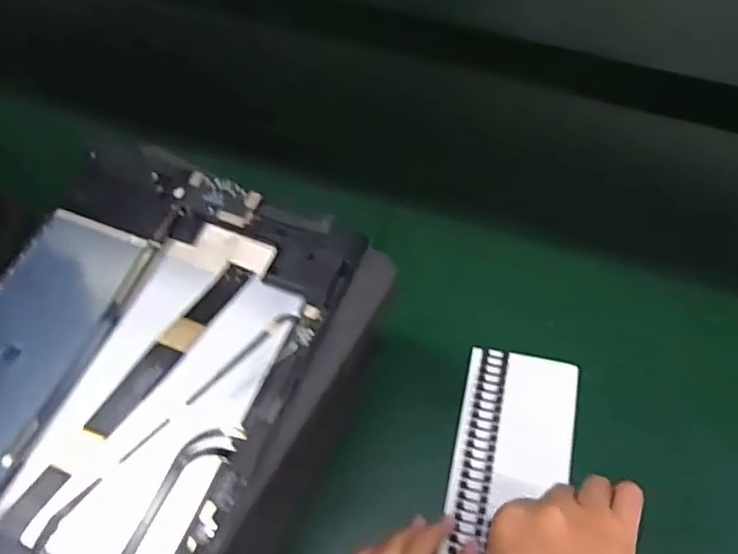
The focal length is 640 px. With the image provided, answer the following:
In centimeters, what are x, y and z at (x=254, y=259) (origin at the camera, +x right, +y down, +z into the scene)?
(-5.3, -0.6, 30.3)

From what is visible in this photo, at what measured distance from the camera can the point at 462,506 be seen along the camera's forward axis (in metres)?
0.39

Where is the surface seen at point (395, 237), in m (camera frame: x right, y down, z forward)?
(0.022, -0.029, 0.526)

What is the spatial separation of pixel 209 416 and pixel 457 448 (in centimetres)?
20.3

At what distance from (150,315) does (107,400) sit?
4.1cm

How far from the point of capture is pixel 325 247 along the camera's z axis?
301 millimetres

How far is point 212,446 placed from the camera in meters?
0.26

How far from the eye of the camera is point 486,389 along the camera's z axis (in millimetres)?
433

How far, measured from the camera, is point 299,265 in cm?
29.6

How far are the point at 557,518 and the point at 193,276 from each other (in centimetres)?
21.0

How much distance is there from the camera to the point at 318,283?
29.3cm

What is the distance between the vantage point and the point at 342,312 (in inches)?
11.42

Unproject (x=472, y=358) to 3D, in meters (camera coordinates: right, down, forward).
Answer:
(0.074, 0.060, 0.449)

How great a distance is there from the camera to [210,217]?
1.030ft

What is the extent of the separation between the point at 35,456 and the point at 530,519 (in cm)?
22.4

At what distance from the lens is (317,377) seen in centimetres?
27.3
